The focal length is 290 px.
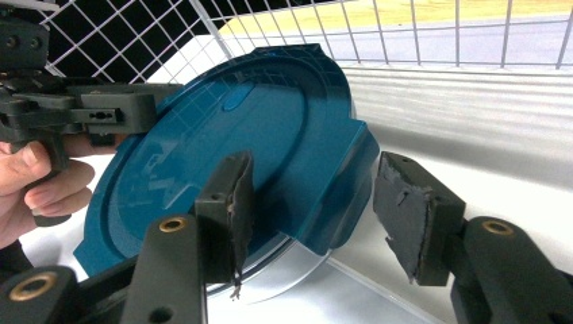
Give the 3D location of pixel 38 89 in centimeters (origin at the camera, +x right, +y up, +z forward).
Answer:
(-16.3, 4.8, 19.2)

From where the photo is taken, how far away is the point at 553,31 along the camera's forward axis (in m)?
0.19

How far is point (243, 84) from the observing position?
0.583 ft

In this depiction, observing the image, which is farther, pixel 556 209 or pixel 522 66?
pixel 522 66

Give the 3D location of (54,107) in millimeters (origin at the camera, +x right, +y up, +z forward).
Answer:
(-132, 32, 167)

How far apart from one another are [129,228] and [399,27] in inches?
10.39

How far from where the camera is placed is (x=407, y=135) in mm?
180

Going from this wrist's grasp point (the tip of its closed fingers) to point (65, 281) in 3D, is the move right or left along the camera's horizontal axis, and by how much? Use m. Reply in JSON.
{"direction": "left", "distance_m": 0.049}

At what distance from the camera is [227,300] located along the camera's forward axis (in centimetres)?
18.0

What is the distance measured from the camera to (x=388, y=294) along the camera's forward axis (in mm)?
142

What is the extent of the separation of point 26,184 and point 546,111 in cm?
30.5

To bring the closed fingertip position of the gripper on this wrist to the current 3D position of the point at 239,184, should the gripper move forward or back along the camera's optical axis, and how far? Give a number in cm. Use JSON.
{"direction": "back", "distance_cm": 3.1}

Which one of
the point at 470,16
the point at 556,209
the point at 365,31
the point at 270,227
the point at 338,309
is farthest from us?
the point at 365,31

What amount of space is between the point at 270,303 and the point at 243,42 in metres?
0.36

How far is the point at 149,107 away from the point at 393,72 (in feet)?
0.57

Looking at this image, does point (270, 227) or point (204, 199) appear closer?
point (204, 199)

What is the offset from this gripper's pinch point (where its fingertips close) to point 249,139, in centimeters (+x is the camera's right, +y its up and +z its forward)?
(-2.6, 1.9, 2.8)

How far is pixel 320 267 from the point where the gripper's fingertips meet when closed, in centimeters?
7.7

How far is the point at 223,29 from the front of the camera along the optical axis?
0.51 meters

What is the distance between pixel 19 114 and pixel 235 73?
119 mm

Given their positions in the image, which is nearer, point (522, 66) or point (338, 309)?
point (338, 309)

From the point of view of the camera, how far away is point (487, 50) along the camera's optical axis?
19.7cm

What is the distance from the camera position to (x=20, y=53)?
0.20 meters

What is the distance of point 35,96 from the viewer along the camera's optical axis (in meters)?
0.17

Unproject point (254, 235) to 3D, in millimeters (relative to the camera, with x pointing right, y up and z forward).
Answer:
(-10, -24, 95)

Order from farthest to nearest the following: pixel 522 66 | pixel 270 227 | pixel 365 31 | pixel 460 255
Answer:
pixel 365 31
pixel 522 66
pixel 270 227
pixel 460 255

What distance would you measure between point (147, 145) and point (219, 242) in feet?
0.44
